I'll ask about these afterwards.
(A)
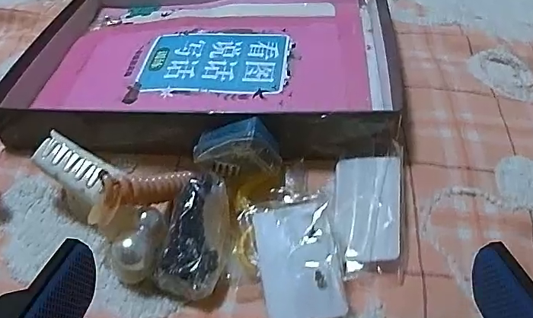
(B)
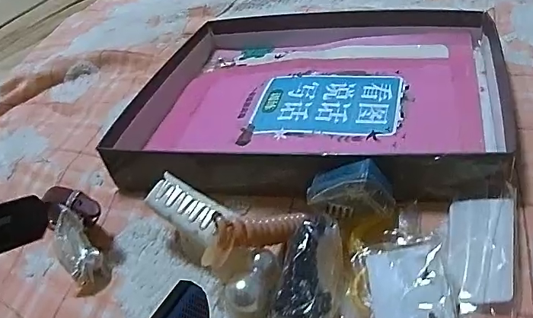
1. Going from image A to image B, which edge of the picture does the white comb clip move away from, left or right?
Left
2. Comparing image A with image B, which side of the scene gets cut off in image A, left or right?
Left
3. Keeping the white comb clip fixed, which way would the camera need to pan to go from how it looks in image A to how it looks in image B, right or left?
Left
